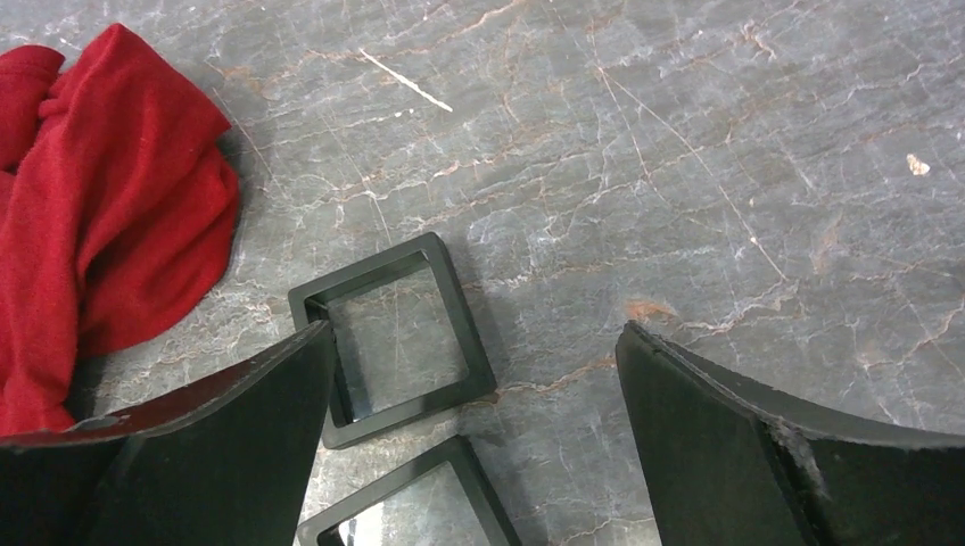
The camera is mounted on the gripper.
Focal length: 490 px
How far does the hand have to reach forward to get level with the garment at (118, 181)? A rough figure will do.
3 inches.
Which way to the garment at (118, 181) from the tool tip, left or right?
Left.
